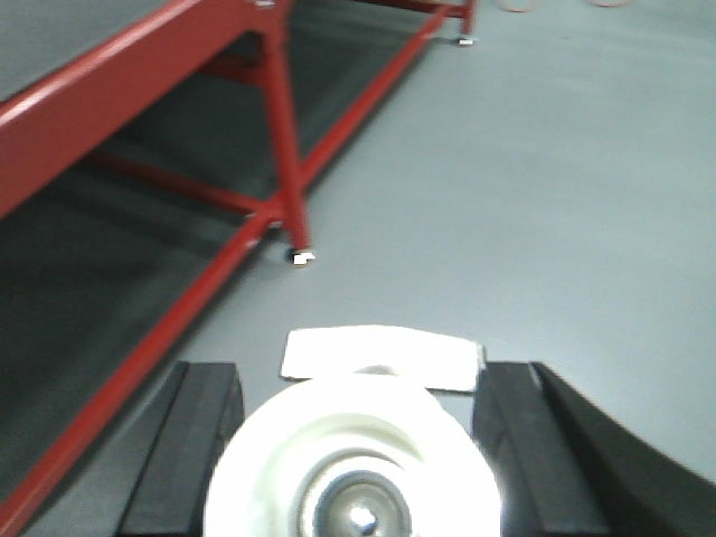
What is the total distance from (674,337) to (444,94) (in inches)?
45.79

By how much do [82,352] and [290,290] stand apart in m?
0.525

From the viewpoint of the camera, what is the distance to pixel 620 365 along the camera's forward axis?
4.160ft

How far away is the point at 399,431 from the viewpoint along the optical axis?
0.105 m

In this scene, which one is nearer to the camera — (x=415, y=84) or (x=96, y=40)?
(x=96, y=40)

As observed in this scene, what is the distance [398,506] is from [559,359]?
1.352 m

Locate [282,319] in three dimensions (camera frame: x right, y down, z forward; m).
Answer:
(-0.190, 0.176, 1.403)

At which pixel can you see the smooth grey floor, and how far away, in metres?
(537, 201), 1.629 metres

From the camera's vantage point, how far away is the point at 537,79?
82.60 inches

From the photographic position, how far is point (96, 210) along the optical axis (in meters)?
1.656

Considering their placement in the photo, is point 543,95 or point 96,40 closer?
point 96,40

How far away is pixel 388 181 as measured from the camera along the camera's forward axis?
173.9 centimetres

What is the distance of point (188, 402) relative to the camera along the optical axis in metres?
0.109

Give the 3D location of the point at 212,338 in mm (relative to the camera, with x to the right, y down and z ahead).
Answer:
(-367, 223, 1401)

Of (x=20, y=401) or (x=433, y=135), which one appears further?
(x=433, y=135)

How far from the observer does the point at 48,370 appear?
1.286 meters

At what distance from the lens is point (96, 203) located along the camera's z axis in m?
1.700

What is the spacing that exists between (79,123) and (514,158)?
135.2cm
